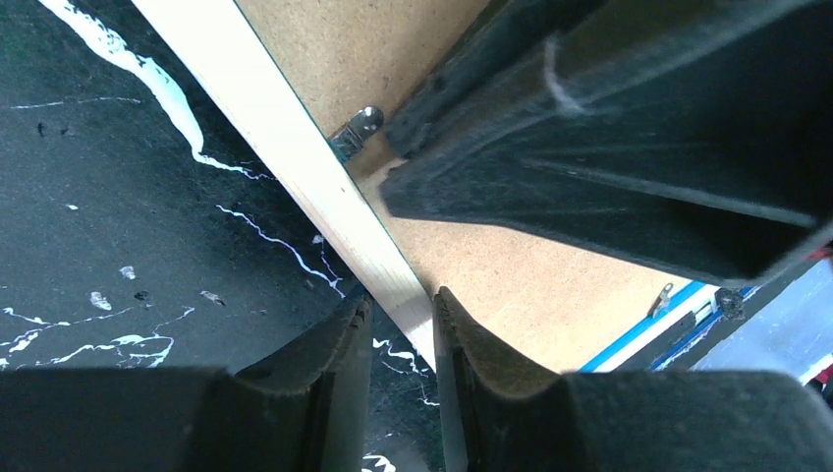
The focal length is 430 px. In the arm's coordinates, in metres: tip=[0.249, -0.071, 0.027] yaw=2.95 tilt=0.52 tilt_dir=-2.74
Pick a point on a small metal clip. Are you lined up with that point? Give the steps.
Small metal clip: at (351, 137)
Where the gripper would land: (402, 290)
Gap right in the picture: about -0.014 m
Gap up in the picture: about 0.058 m
Picture right, in the arm's axes = (cos(yaw), sin(yaw)) = (cos(2.95), sin(2.95)) = (-0.982, 0.190)
Picture up, in the arm's axes = (-sin(yaw), cos(yaw)) = (-0.190, -0.982)
Move = gap right * picture right + gap up * picture up = -0.014 * (-0.982, 0.190) + 0.058 * (-0.190, -0.982) = (0.003, -0.060) m
Goal = tip + move = (0.249, -0.071) + (0.003, -0.060) = (0.252, -0.131) m
Distance to move = sqrt(0.003^2 + (-0.060)^2) = 0.060 m
Lined up (within 0.02 m)? 0.060 >= 0.02, so no
